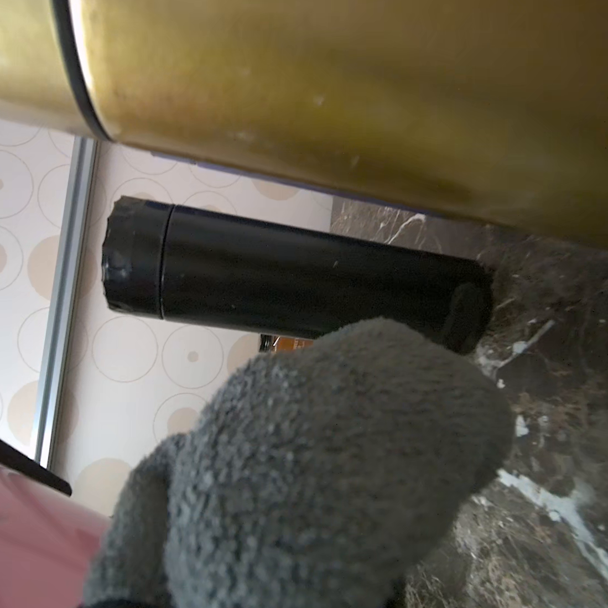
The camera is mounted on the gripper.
The lid at (138, 219) measures 2.9 centimeters across.
The distance from the camera to the lid at (138, 219) is 19.2 centimeters.
